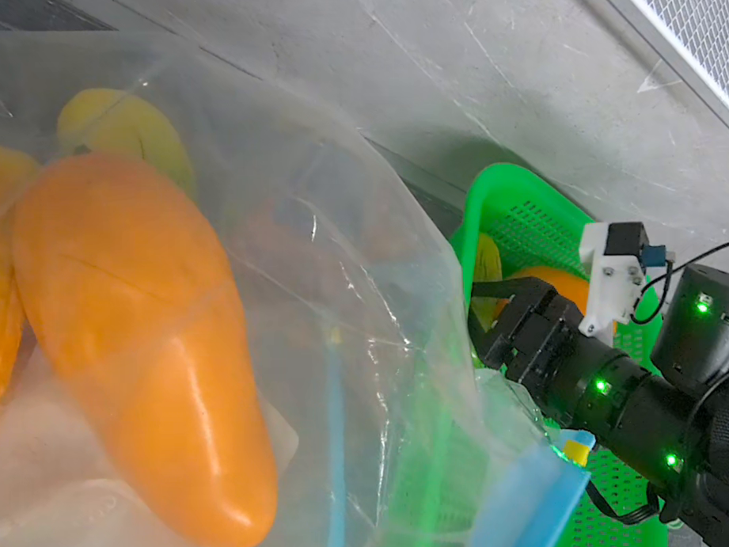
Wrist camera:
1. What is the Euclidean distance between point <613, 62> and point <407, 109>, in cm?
17.5 centimetres
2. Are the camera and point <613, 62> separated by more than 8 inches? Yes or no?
Yes
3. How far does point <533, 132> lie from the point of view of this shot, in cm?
46.5 centimetres
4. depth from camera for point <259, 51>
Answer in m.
0.448 metres
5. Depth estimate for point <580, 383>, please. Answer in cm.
31.4 centimetres
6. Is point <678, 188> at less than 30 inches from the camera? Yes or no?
Yes
